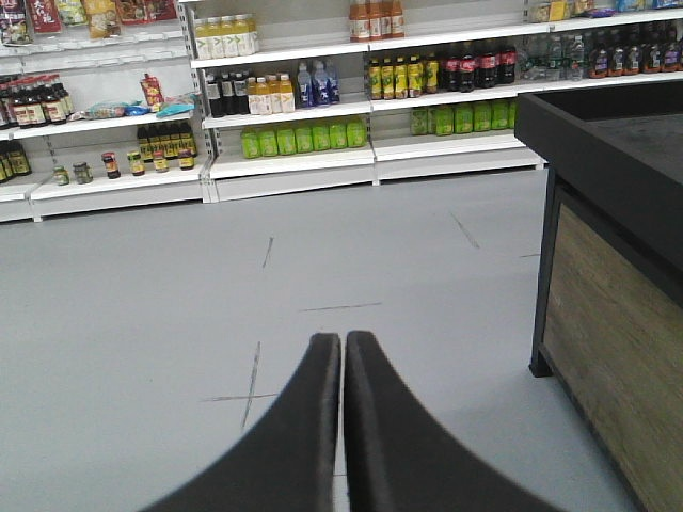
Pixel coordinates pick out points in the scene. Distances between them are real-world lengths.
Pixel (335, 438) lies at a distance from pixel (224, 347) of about 167 cm.
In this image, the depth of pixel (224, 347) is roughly 169 cm.
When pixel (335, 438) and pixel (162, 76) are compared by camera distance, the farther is pixel (162, 76).
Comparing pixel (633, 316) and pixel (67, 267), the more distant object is pixel (67, 267).
